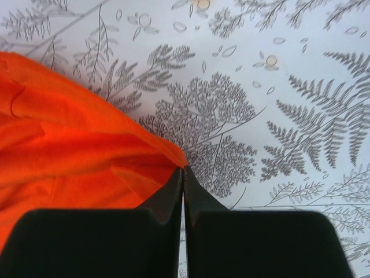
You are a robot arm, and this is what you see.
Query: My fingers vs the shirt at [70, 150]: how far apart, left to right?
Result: I'd say 89 millimetres left.
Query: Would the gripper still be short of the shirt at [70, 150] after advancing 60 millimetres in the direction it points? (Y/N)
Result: N.
